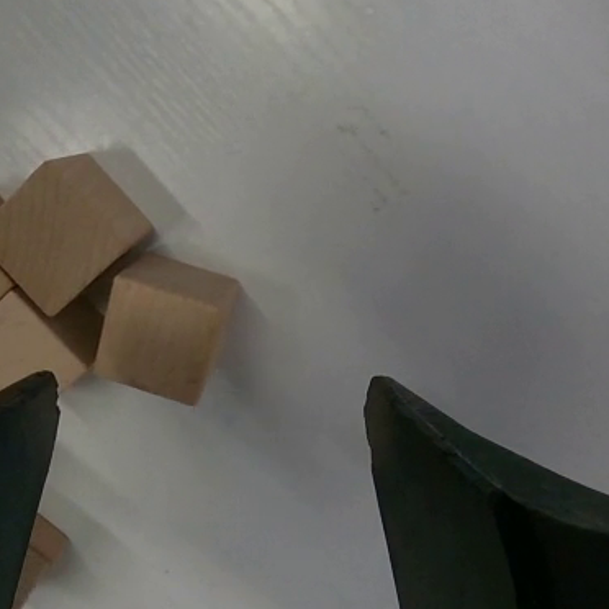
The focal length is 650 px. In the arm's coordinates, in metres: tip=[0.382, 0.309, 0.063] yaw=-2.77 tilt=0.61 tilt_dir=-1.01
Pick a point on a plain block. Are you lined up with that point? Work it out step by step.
Plain block: at (167, 326)
Spot straight below the gripper: (227, 351)
Offset right in the picture ≈ -0.014 m
Offset up in the picture ≈ 0.009 m
Picture right, in the arm's axes = (cos(yaw), sin(yaw)) = (cos(-2.77), sin(-2.77)) = (-0.932, -0.363)
Picture up, in the arm's axes = (-sin(yaw), cos(yaw)) = (0.363, -0.932)
Move = offset right × picture right + offset up × picture up = -0.014 × (-0.932, -0.363) + 0.009 × (0.363, -0.932) = (0.016, -0.003) m
New position = tip + move = (0.382, 0.309) + (0.016, -0.003) = (0.398, 0.306) m
Length of the move = √(0.016² + (-0.003)²) = 0.016 m
Lined up (within 0.02 m)? 0.016 < 0.02, so yes
